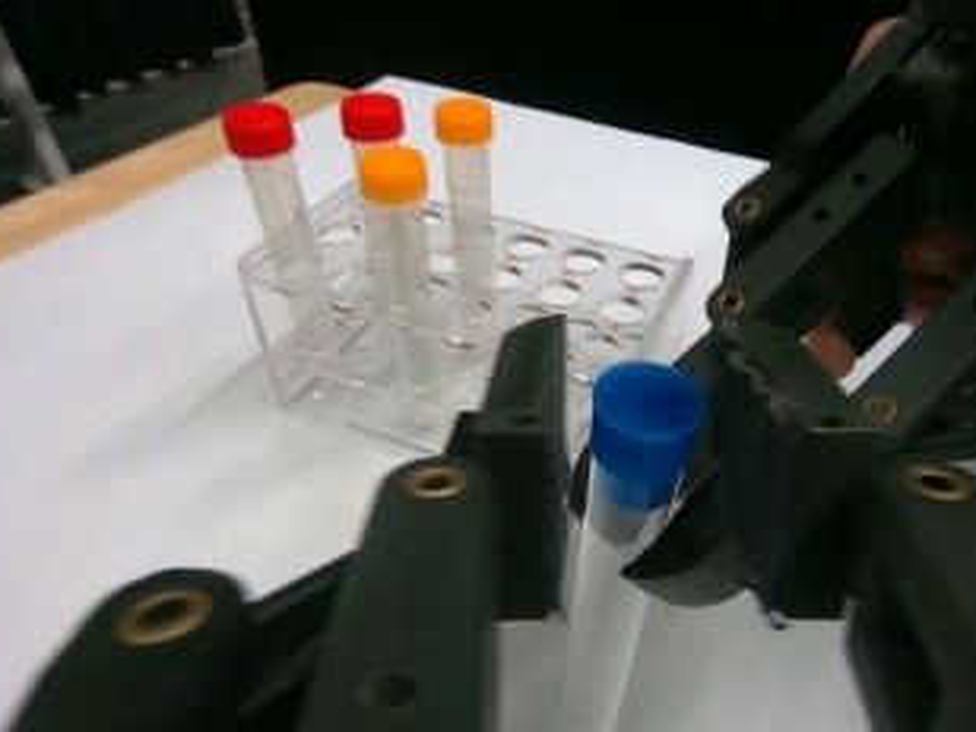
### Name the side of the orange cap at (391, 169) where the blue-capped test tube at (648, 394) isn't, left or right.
left

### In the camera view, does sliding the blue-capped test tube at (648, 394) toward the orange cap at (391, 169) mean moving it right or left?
left

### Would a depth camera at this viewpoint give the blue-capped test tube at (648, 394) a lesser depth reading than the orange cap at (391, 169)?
yes

